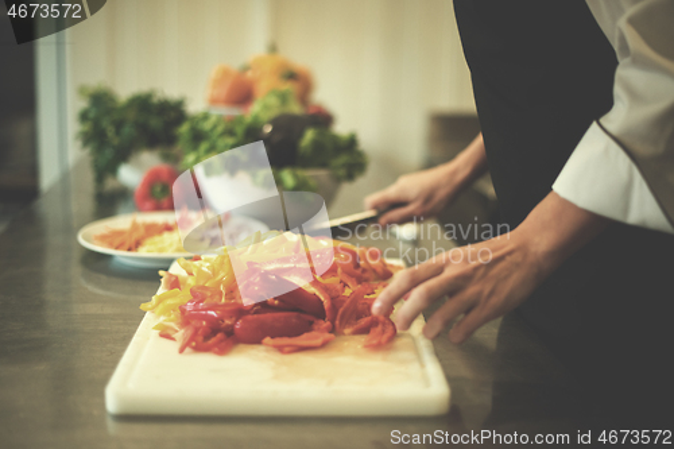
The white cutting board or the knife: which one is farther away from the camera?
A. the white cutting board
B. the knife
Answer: B
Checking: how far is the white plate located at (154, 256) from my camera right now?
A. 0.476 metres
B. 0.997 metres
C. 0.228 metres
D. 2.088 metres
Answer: B
